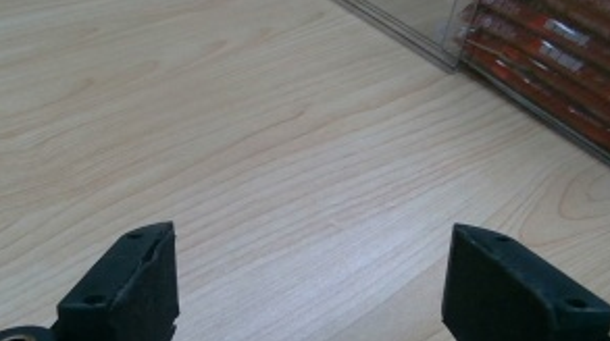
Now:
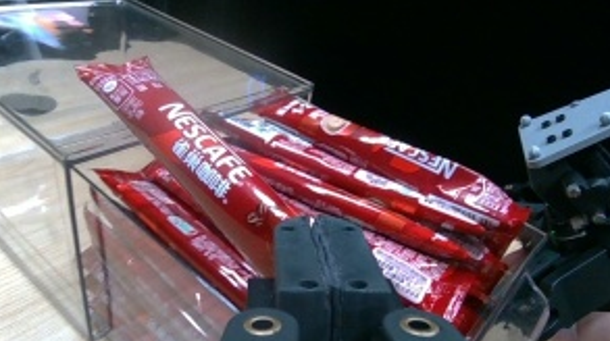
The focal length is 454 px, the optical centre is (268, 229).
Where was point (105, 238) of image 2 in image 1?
out of view
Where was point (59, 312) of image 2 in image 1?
[419, 54]
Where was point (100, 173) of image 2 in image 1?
out of view
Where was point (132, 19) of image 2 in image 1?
out of view
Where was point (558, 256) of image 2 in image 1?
out of view
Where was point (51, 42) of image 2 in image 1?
out of view
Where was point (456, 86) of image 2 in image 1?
out of view
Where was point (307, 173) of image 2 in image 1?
out of view
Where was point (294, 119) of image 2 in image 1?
out of view
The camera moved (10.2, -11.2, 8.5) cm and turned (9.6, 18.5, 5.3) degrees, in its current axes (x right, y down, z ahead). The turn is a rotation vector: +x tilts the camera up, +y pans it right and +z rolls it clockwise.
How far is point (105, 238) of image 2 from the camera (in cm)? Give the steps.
In image 1: out of view, so can't triangulate
Estimated depth ≈ 19.1 cm
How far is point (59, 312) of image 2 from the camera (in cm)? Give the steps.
In image 1: (419, 54)
Lens distortion: small
Corrected for the turn = (419, 54) rotated by (-9.6, -18.5, -5.3) degrees = (252, 138)
Parallax in x = 252 - 59 = 193 px
Pixels from centre = 252 - 268 = -16 px
Depth = (focal length × move right - pixels from centre × move ahead) / parallax = (454 × 10.2 - (-16) × 8.5) / 193 = (4630.8 - (-136)) / 193 = 4766.8 / 193 = 24.7 cm
